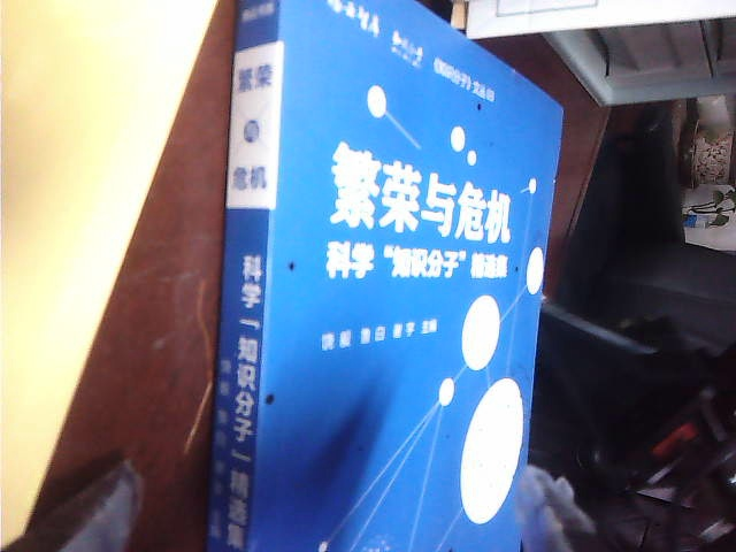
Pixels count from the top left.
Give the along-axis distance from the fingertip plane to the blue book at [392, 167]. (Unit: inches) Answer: 2.8 inches more.
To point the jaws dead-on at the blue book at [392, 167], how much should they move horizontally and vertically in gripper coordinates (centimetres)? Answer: You'd move 1.3 centimetres right and 3.7 centimetres up.
